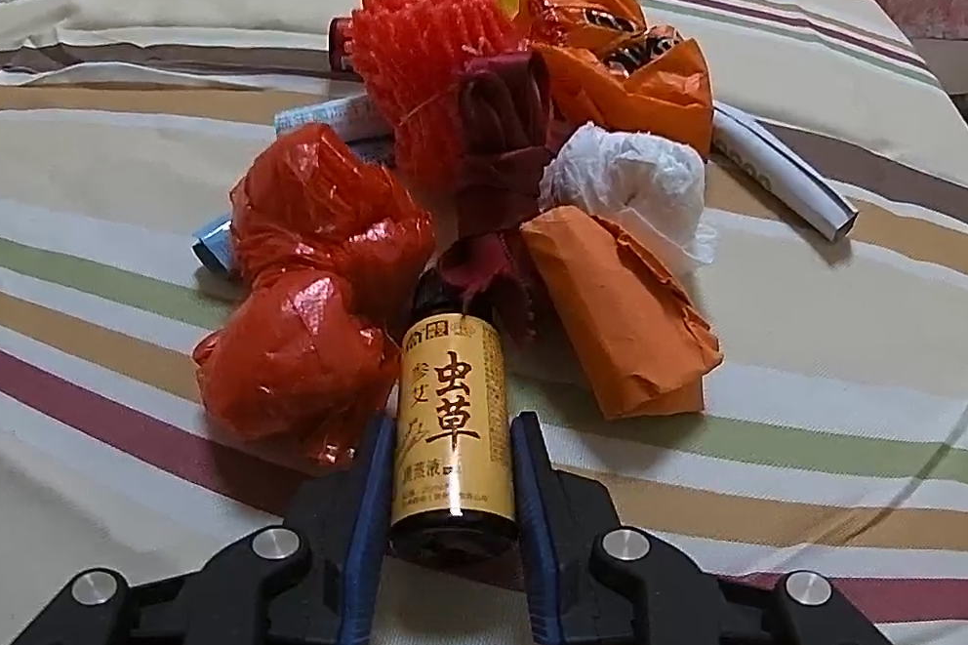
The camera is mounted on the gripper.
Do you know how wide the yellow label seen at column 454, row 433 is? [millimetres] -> ~20 millimetres.
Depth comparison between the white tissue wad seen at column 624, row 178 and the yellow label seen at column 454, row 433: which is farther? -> The white tissue wad.
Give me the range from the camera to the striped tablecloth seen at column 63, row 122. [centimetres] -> ~22.4 centimetres.
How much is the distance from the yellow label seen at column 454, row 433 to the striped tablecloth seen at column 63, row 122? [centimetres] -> ~23.5 centimetres.
